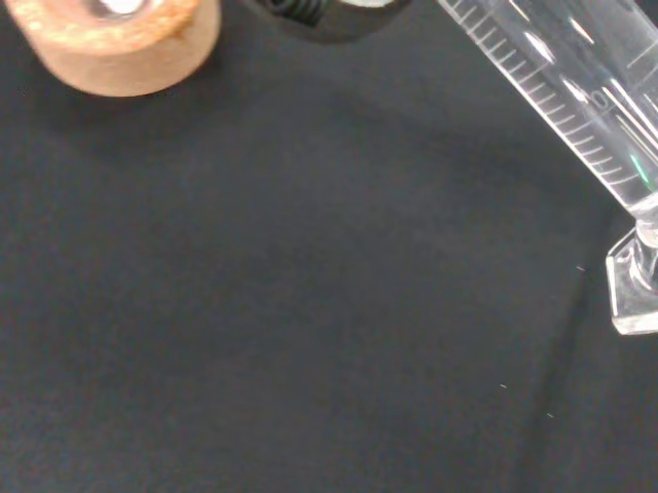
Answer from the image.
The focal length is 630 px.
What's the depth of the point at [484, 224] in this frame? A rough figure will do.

25 cm.

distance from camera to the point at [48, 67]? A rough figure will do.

27 cm.

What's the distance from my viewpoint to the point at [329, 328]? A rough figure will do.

23 cm.

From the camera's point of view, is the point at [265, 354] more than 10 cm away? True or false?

True.

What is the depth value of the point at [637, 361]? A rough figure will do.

24 cm.

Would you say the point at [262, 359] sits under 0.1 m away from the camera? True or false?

False.

